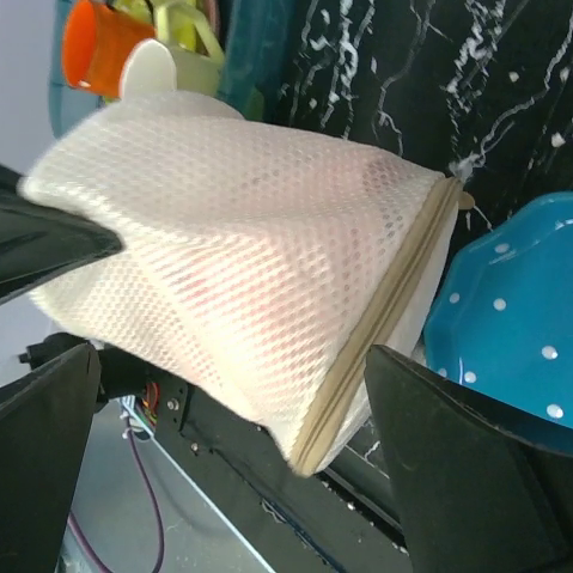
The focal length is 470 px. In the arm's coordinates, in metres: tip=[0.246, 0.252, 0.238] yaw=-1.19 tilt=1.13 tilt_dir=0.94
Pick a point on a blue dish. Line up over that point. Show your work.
Blue dish: pixel (518, 329)
Where the gripper would land: (336, 340)
Gap right in the image ≈ 0.015 m
Gap up in the image ≈ -0.004 m
Image right, in the arm's axes = (cos(yaw), sin(yaw)) = (cos(-1.19), sin(-1.19)) = (0.372, -0.928)
Image up, in the arm's axes = (-sin(yaw), cos(yaw)) = (0.928, 0.372)
Move = gap right × image right + gap up × image up = 0.015 × (0.372, -0.928) + (-0.004) × (0.928, 0.372) = (0.002, -0.015) m
New position = tip + move = (0.246, 0.252) + (0.002, -0.015) = (0.248, 0.237) m
Length of the move = √(0.002² + (-0.015)²) = 0.015 m
Lined up before the move (within 0.02 m)? 0.015 < 0.02, so yes
